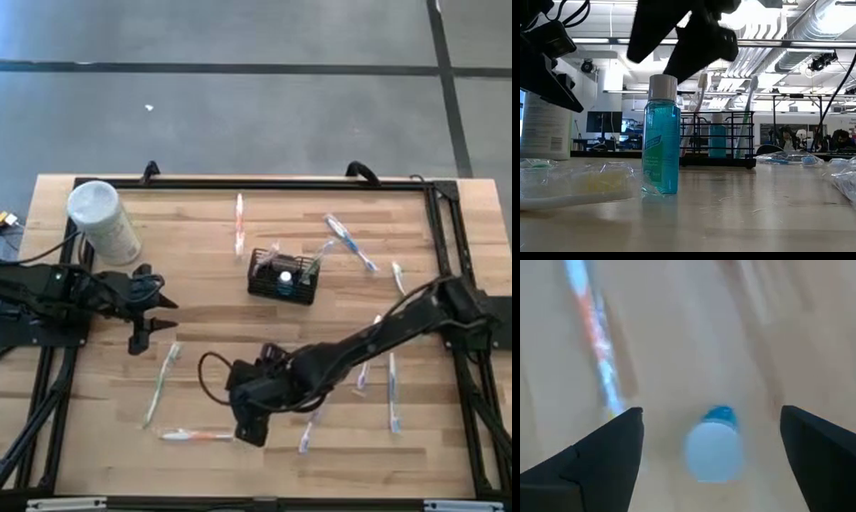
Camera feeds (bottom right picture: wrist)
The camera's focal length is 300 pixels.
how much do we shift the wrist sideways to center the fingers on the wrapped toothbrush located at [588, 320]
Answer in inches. Left by 3.3 in.
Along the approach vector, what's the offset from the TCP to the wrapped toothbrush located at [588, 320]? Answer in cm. 11.5 cm.
